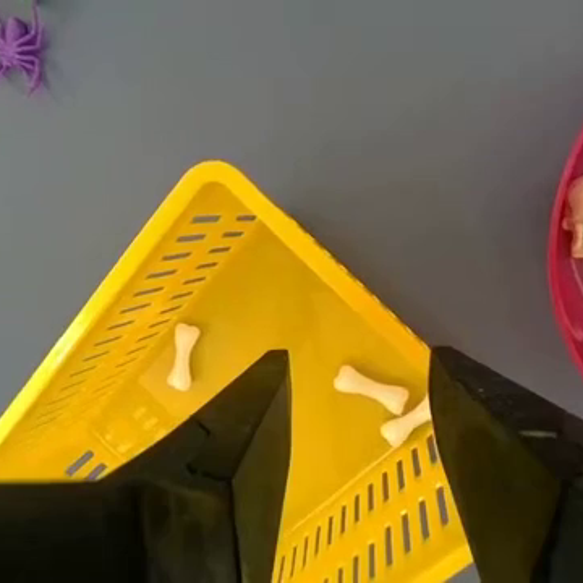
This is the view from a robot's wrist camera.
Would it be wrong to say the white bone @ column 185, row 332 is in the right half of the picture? yes
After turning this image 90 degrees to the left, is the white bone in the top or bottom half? bottom
